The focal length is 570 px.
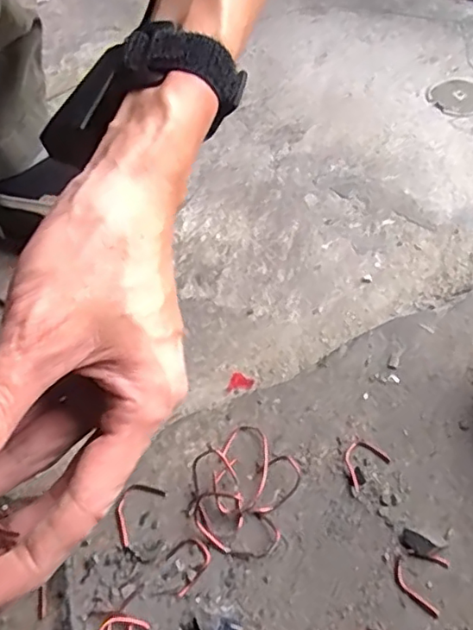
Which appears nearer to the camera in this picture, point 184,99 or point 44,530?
point 44,530

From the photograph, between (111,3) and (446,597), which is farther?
(111,3)

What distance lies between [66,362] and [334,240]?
26.9 cm

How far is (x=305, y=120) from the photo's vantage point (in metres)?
0.51

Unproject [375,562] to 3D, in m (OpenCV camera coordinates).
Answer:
(0.062, 0.108, 0.262)

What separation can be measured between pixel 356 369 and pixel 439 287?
0.12m

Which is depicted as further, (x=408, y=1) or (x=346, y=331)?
(x=408, y=1)

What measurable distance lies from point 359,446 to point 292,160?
0.28 metres

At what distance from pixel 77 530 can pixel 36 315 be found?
7.3 centimetres

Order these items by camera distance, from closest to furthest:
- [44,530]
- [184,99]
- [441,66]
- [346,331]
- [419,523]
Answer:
[44,530]
[184,99]
[419,523]
[346,331]
[441,66]

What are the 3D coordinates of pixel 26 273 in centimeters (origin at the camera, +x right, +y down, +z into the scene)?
(-7.4, -1.5, 20.8)

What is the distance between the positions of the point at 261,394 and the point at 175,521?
0.244 feet

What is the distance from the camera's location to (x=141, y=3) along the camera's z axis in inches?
26.68

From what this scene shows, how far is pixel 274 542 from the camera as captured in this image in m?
0.27

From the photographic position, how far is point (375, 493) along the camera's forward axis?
278mm

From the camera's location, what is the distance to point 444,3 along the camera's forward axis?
59.3 centimetres

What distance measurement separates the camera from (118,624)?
0.866 ft

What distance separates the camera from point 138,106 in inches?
9.47

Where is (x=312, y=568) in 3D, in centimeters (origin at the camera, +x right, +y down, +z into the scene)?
(3.4, 11.1, 26.6)

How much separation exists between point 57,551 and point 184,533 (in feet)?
0.29

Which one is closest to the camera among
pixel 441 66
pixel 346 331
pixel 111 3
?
pixel 346 331

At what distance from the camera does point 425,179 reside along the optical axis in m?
0.45

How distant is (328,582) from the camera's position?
261 millimetres
